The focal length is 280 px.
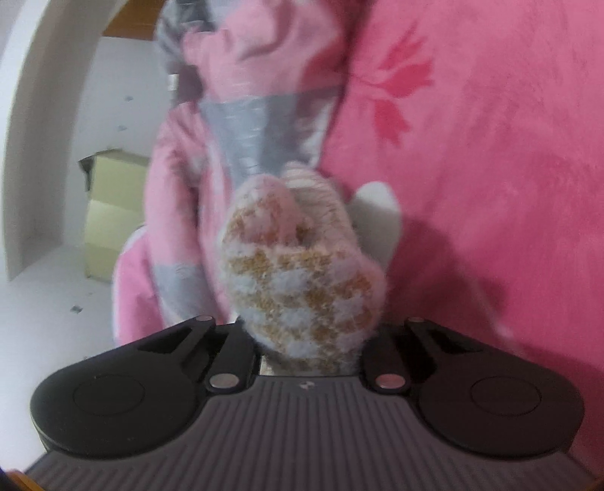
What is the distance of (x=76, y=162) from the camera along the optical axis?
1908mm

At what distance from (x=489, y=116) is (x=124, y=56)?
8.910 feet

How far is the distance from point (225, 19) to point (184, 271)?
1.612ft

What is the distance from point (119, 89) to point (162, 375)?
2682mm

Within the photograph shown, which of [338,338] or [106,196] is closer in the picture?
[338,338]

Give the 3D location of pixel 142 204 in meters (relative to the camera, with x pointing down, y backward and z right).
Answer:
(-0.210, -1.853, -1.232)

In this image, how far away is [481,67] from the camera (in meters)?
0.121

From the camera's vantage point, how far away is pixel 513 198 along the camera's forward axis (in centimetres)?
9.6

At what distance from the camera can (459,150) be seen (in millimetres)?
135

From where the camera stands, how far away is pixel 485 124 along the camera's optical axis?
117mm

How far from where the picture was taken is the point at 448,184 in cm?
14.0

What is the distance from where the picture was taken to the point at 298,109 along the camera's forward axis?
323 mm

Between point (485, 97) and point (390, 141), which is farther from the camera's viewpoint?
point (390, 141)

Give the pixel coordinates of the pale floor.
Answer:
(49, 310)

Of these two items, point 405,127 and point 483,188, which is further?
point 405,127

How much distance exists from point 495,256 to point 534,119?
0.065 metres

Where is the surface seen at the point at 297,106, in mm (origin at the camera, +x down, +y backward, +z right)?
(-154, -321, -11)

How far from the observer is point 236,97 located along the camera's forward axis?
341 millimetres

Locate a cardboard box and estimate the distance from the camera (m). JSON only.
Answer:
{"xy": [110, 212], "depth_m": 1.785}
